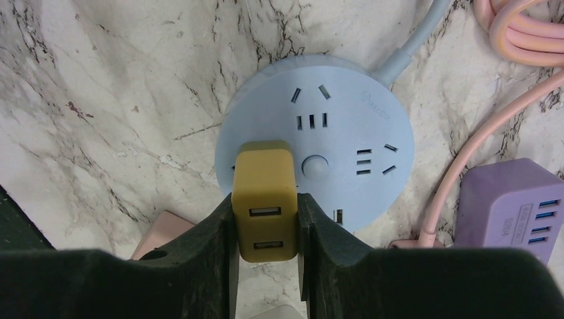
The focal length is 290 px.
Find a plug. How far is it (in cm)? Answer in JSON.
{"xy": [510, 216], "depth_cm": 17.8}
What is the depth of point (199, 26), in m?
0.145
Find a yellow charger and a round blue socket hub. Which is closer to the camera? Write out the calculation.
Yellow charger: pixel (265, 193), depth ≈ 11.0 cm
Round blue socket hub: pixel (312, 103), depth ≈ 13.2 cm
Comparison: 11.0 < 13.2
Closer: yellow charger
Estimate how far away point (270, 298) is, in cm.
25.6
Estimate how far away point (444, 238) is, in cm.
22.7
